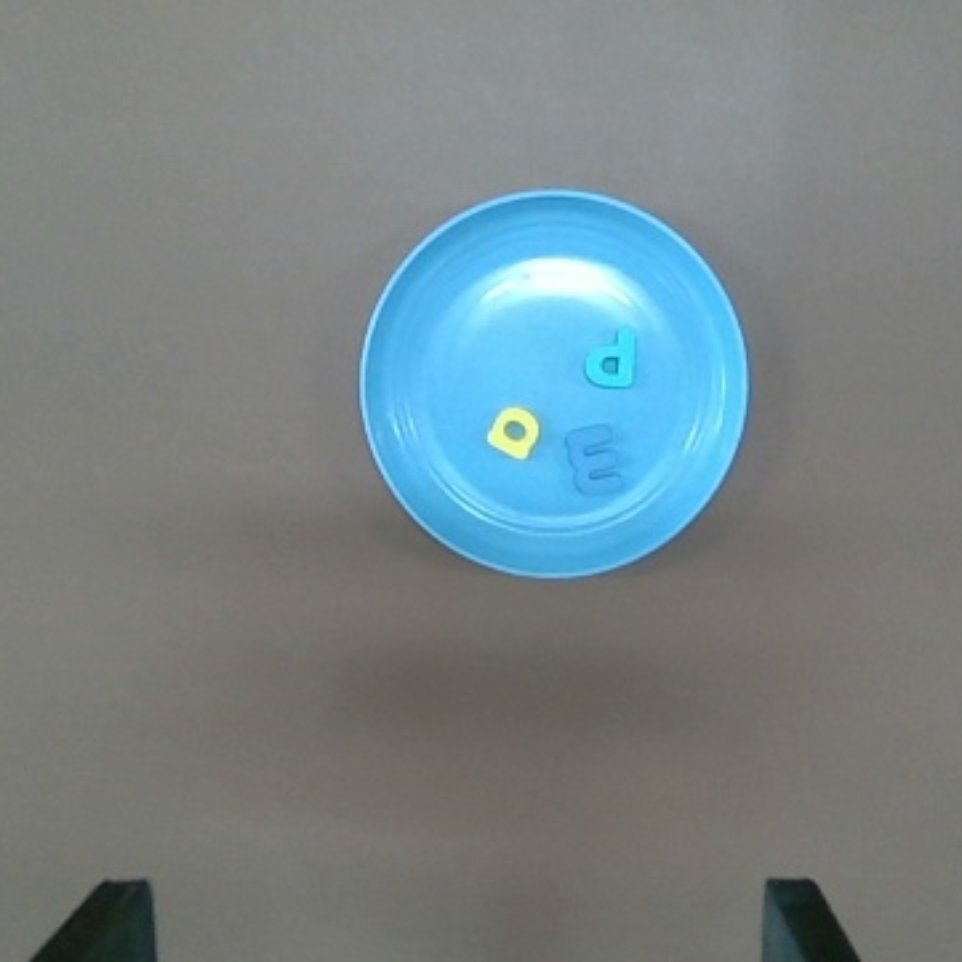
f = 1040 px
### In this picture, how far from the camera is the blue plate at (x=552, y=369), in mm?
544 mm

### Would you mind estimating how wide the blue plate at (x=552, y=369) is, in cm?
19.6 cm

